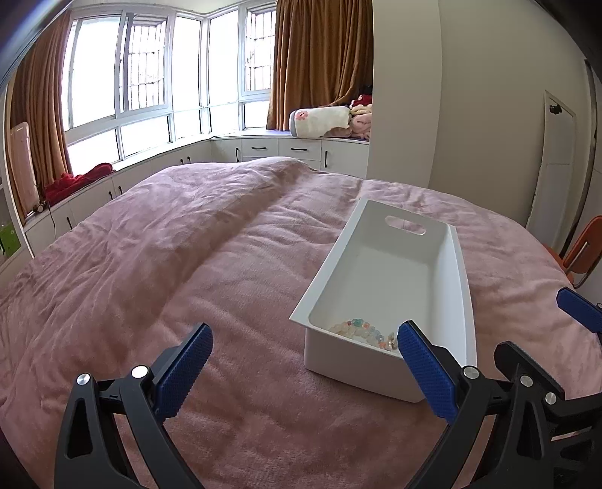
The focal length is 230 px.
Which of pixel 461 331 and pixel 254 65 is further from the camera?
pixel 254 65

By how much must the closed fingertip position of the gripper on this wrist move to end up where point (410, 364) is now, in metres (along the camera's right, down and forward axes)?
(0.051, 0.015, -0.037)

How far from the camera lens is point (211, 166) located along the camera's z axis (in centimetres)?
88.6

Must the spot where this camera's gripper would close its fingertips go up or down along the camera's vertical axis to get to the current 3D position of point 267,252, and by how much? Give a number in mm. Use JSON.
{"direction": "up", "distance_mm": 47}

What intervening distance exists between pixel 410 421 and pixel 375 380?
7.5 cm

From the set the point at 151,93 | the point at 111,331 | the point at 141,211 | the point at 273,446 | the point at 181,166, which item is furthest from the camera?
the point at 151,93

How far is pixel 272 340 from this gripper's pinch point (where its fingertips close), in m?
0.162

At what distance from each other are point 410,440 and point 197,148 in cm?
219.8

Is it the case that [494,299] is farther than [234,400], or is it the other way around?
[494,299]

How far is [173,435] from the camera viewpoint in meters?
0.159

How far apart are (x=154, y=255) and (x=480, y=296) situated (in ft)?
1.909

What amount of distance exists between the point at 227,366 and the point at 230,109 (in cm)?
280.6

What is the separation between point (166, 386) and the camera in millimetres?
61

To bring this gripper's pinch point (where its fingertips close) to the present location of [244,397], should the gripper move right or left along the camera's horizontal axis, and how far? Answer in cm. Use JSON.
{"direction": "left", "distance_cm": 6.4}

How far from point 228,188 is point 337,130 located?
1.231m

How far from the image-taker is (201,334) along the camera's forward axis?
97 mm

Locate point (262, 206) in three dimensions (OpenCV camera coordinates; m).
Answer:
(-0.101, -0.130, 0.548)

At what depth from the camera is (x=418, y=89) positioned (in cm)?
85.9

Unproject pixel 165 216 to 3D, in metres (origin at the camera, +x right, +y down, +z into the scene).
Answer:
(-0.391, -0.123, 0.562)

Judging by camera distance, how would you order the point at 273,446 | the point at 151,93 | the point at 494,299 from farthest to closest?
the point at 151,93 → the point at 494,299 → the point at 273,446

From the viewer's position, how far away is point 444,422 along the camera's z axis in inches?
7.06

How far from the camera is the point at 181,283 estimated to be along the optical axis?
1.095 ft

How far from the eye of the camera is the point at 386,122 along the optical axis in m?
1.043

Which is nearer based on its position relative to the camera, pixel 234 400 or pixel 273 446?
pixel 273 446

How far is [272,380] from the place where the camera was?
23.4cm

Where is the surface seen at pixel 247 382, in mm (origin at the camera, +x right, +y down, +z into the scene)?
(-63, 137, 227)

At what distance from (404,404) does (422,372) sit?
0.190m
